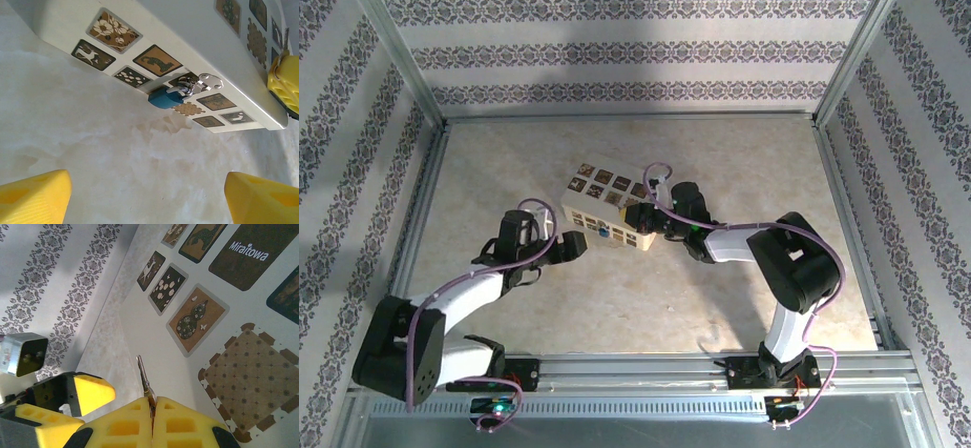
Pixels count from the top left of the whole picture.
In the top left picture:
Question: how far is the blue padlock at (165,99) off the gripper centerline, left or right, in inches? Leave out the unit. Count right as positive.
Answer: +0.7

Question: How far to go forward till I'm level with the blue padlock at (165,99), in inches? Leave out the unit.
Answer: 3.6

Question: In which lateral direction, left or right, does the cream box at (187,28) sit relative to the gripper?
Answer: right

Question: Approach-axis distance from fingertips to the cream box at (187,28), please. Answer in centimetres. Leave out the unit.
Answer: 5.0

